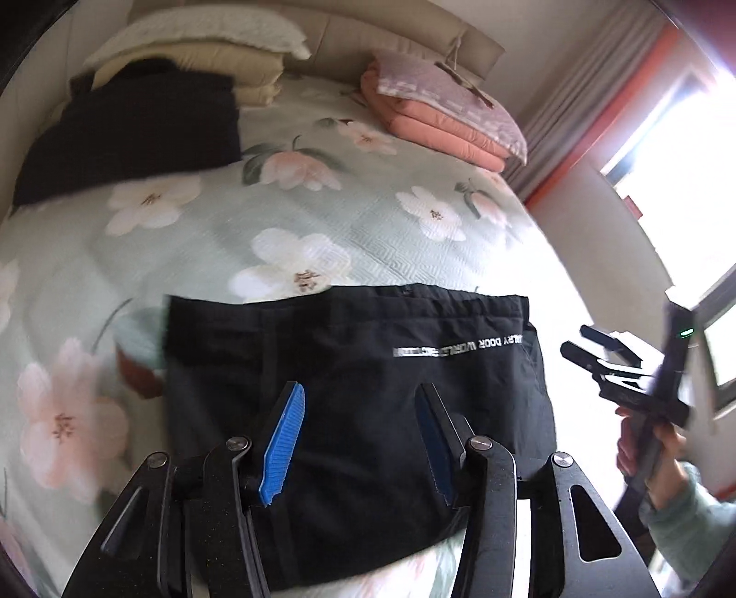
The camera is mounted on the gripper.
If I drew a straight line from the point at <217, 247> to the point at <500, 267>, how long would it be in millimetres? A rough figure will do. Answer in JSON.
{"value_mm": 636}
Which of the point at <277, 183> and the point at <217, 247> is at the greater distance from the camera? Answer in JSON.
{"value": "point at <277, 183>"}
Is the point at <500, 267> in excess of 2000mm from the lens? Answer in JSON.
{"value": false}
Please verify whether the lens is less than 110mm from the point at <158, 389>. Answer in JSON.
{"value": false}
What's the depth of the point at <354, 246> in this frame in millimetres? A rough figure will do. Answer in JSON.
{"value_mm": 482}
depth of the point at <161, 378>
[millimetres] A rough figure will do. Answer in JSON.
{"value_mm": 258}
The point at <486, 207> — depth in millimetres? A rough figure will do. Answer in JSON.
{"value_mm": 814}
